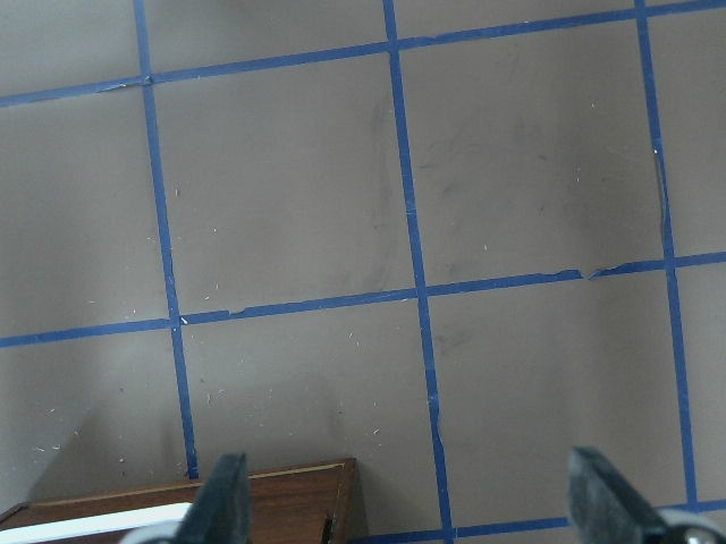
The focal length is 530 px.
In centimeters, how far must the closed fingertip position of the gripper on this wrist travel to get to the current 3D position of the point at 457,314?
35.8

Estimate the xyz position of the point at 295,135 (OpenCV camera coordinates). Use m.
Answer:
(-0.067, -0.134, 0.509)

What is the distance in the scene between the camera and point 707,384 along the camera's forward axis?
0.503 metres

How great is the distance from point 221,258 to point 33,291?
19.3 centimetres

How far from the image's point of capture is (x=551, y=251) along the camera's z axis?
0.504 meters

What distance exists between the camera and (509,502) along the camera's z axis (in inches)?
20.18

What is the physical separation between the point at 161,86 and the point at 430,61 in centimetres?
26.1

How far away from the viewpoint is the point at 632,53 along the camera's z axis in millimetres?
496

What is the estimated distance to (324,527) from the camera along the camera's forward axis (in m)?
0.392

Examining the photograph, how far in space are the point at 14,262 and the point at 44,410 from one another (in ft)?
0.498

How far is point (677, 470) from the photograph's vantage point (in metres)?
0.506

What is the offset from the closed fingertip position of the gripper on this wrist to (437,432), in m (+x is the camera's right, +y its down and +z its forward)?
(0.059, 0.097, 0.353)

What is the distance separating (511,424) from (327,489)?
0.187 m

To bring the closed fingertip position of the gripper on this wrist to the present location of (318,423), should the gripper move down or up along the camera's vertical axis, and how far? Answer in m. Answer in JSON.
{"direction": "down", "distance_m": 0.089}

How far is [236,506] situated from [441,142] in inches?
16.86

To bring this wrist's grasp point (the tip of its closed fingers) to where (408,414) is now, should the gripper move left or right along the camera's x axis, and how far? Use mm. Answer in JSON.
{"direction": "right", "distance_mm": 31}

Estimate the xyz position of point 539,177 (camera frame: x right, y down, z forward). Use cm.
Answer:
(16.7, -9.2, 50.2)

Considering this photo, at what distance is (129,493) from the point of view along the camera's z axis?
1.696 ft

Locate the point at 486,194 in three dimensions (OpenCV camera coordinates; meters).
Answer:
(0.117, -0.076, 0.505)

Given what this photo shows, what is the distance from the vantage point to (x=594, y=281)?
0.504m

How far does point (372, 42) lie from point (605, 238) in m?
0.291

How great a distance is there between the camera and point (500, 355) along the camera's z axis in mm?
509
